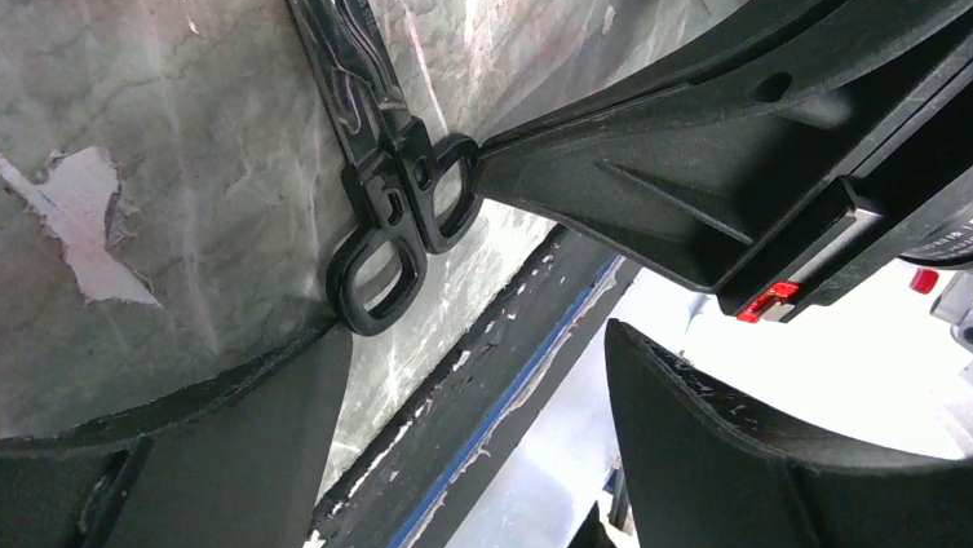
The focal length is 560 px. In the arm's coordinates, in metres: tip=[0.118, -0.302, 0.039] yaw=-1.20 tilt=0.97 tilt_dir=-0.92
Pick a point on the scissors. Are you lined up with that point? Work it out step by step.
Scissors: pixel (397, 166)
Where the gripper would land if lowered vertically: (401, 293)
Error right in the image ≈ 0.001 m
Error up in the image ≈ 0.040 m
Image right, in the arm's axes = (cos(yaw), sin(yaw)) = (cos(-1.20), sin(-1.20)) = (0.362, -0.932)
Image up, in the arm's axes = (-sin(yaw), cos(yaw)) = (0.932, 0.362)
Move = error right × image right + error up × image up = 0.001 × (0.362, -0.932) + 0.040 × (0.932, 0.362) = (0.038, 0.014) m
Goal = tip + move = (0.118, -0.302) + (0.038, 0.014) = (0.156, -0.288) m
Length of the move = √(0.038² + 0.014²) = 0.040 m
Lined up (within 0.02 m)? 0.040 ≥ 0.02, so no
